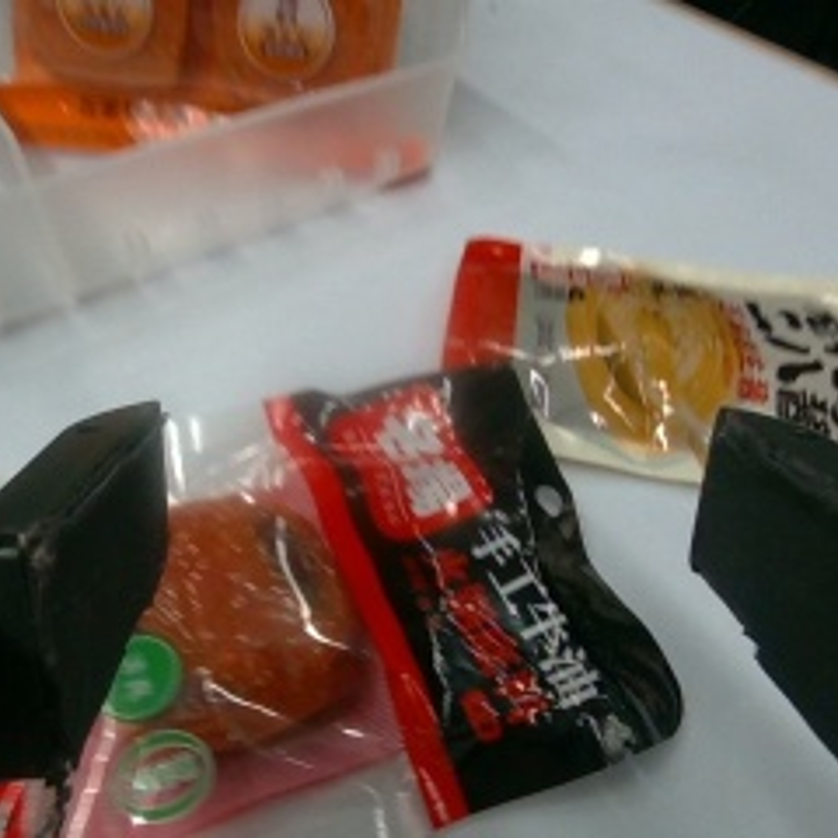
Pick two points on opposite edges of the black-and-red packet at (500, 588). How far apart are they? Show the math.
Physical span ≈ 10.5 cm
Opposite edges: (406, 377), (582, 772)
Span in pixels = √((582 − 406)² + (772 − 377)²) = 432 px
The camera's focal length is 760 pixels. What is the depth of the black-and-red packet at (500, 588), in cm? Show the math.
Depth = focal length × physical span / span in pixels = 760 × 10.5 / 432 = 18.5 cm
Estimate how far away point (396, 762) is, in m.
0.155
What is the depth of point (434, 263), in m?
0.271
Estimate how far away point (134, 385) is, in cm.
23.3
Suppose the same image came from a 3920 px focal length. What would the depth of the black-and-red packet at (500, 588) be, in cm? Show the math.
Depth = focal length × physical span / span in pixels = 3920 × 10.5 / 432 = 95.3 cm
